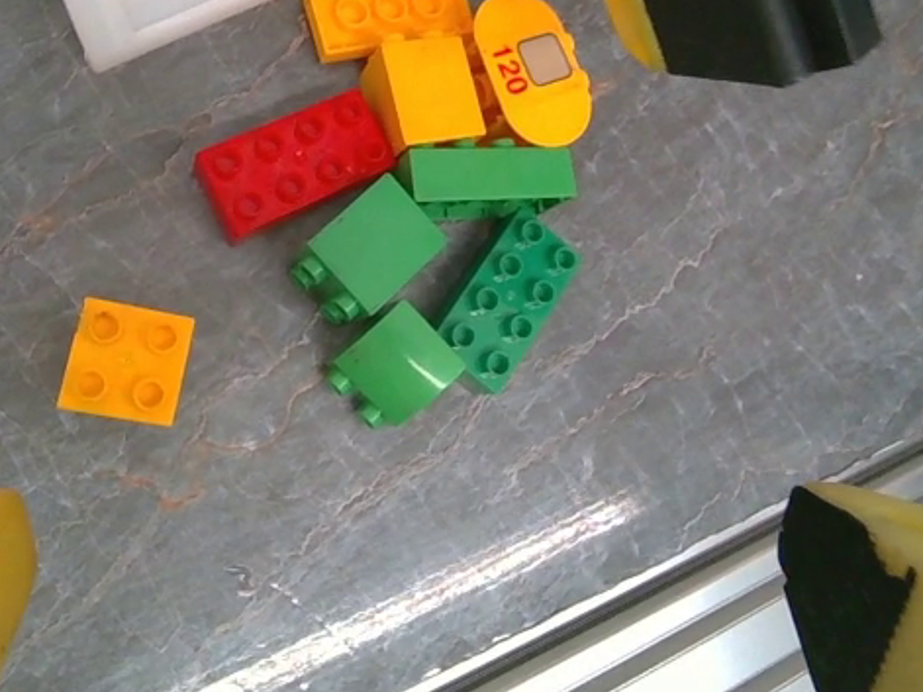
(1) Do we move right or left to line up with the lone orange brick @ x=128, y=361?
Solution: left
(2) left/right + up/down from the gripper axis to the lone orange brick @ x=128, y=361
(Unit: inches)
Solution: 3.0 to the left and 2.1 down
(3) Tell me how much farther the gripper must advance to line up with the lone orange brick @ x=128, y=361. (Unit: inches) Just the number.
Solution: 4.3
